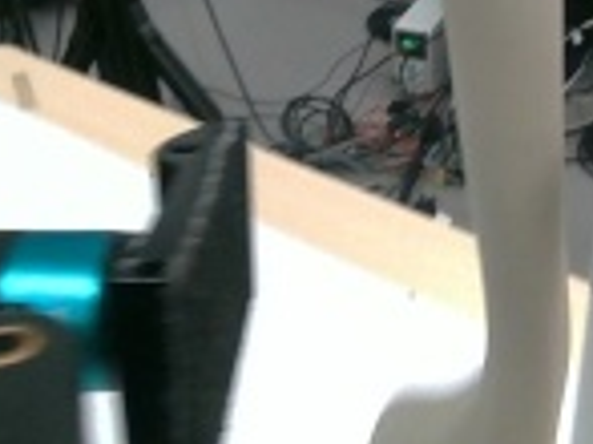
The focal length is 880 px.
- lens-to-spot at (312, 139) distance: 172 cm
- the spot at (66, 199) camera distance: 54 cm
- the spot at (365, 135) distance from lens: 171 cm
